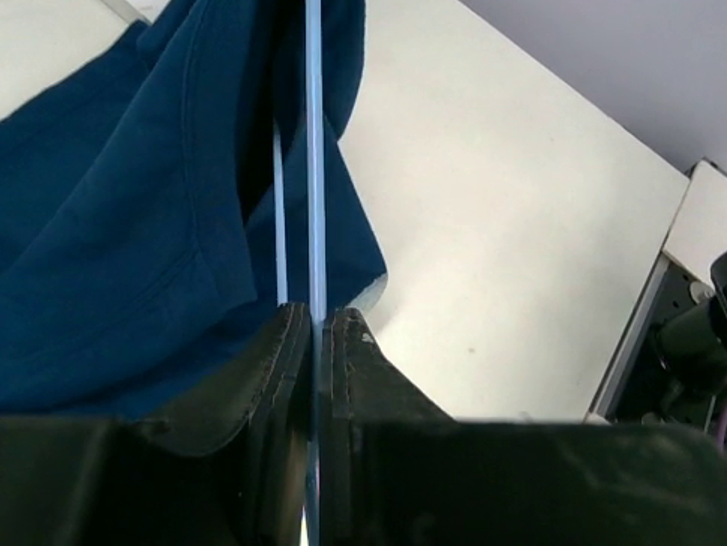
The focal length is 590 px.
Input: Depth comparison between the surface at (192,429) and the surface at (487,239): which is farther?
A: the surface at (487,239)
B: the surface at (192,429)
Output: A: the surface at (487,239)
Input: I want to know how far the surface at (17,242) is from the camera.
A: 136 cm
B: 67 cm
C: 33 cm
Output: C: 33 cm
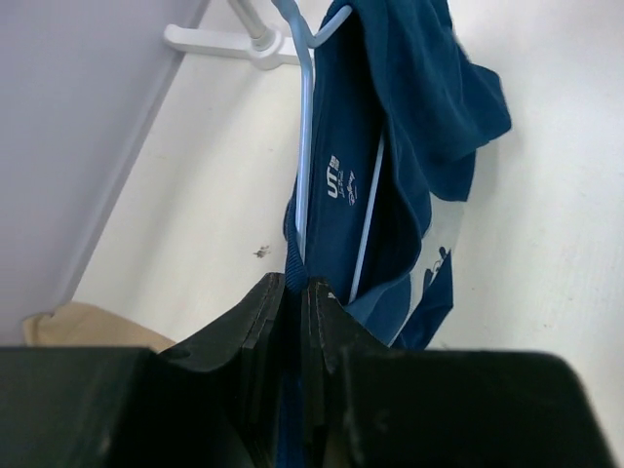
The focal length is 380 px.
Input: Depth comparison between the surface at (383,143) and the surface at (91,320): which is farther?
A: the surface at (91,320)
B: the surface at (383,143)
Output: A: the surface at (91,320)
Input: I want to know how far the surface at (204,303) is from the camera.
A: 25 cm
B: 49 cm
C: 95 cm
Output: B: 49 cm
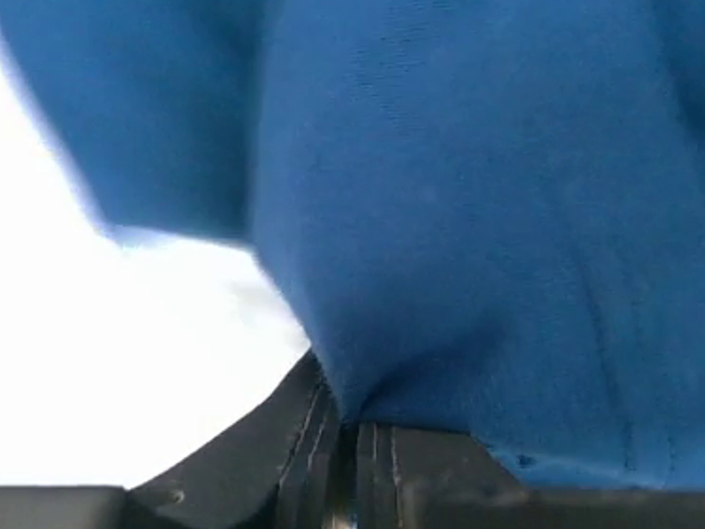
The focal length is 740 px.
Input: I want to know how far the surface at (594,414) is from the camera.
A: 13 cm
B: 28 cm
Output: A: 13 cm
